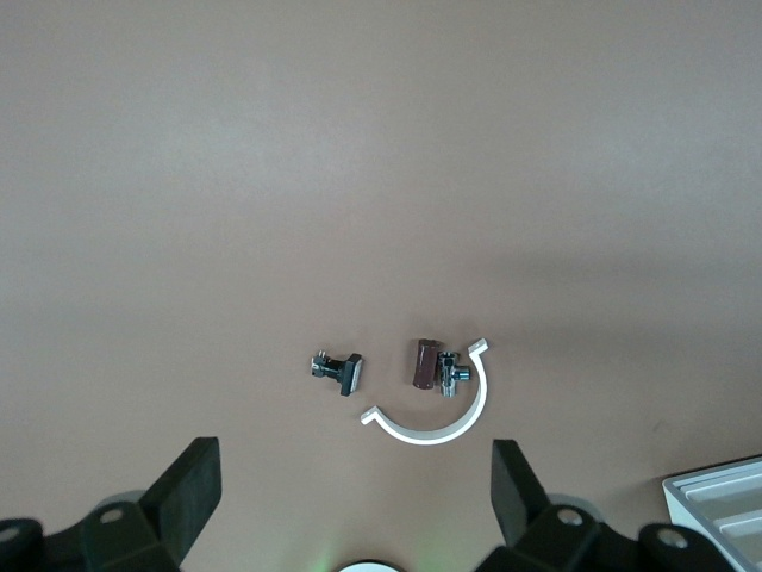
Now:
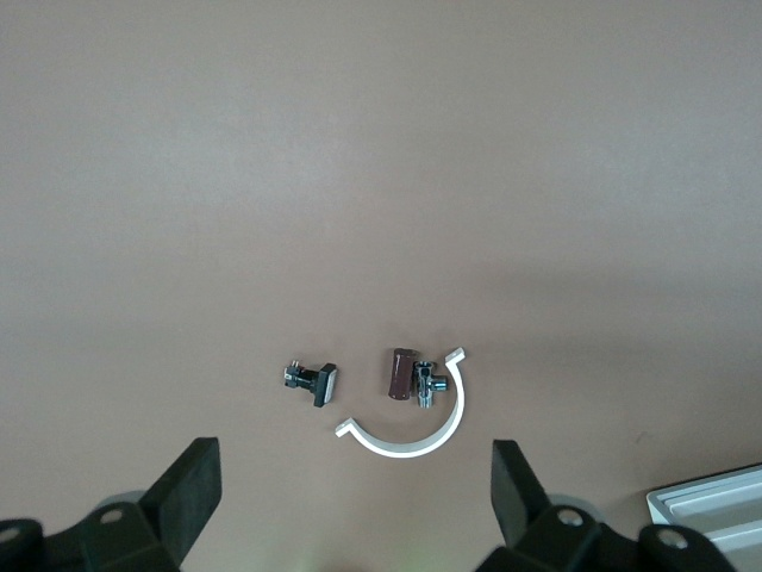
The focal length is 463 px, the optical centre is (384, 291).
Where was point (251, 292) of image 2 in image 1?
[279, 284]
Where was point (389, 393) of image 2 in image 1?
[414, 383]
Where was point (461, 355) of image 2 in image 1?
[484, 346]
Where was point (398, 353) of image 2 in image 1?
[422, 344]
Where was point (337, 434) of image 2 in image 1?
[362, 422]
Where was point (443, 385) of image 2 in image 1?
[466, 375]
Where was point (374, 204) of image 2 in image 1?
[400, 198]
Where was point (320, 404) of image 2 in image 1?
[347, 393]
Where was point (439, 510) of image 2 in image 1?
[461, 495]
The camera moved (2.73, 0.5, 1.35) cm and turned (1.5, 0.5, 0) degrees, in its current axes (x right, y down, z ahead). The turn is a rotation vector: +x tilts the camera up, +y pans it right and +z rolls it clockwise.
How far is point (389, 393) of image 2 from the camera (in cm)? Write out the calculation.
In image 1: (414, 383)
Lens distortion: small
With the camera's turn undone = (414, 383) rotated by (-1.5, -0.5, 0) degrees = (410, 396)
Parallax in x = 410 − 389 = 21 px
Pixels from centre = 410 − 384 = 26 px
Depth = (focal length × move right − pixels from centre × move ahead) / parallax = (463 × 2.73 − 26 × 1.35) / 21 = (1263.99 − 35.1) / 21 = 1228.89 / 21 = 58.5 cm
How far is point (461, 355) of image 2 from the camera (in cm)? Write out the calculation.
In image 1: (484, 346)
Lens distortion: small
With the camera's turn undone = (484, 346) rotated by (-1.5, -0.5, 0) degrees = (480, 358)
Parallax in x = 480 − 461 = 19 px
Pixels from centre = 480 − 384 = 96 px
Depth = (focal length × move right − pixels from centre × move ahead) / parallax = (463 × 2.73 − 96 × 1.35) / 19 = (1263.99 − 129.6) / 19 = 1134.39 / 19 = 59.7 cm
